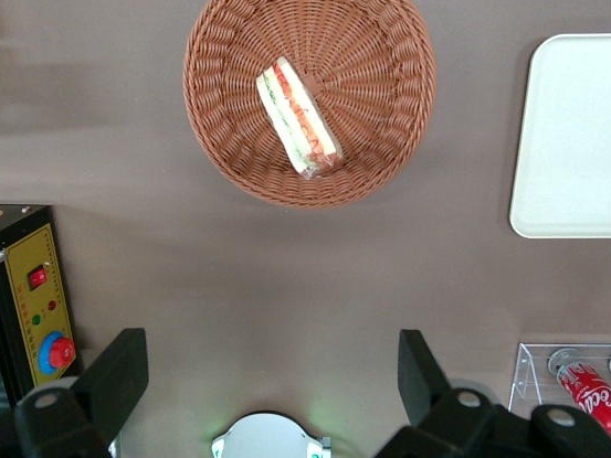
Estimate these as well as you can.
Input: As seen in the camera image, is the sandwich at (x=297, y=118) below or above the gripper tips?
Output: above
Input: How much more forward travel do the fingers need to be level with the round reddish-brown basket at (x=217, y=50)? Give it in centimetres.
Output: 38.6
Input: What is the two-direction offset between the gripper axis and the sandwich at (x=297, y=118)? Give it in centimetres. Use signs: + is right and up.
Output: [0.3, 8.8]
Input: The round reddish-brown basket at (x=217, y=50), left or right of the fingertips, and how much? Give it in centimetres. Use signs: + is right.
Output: -9.5
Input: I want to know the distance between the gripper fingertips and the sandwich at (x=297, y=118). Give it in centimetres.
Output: 33.9
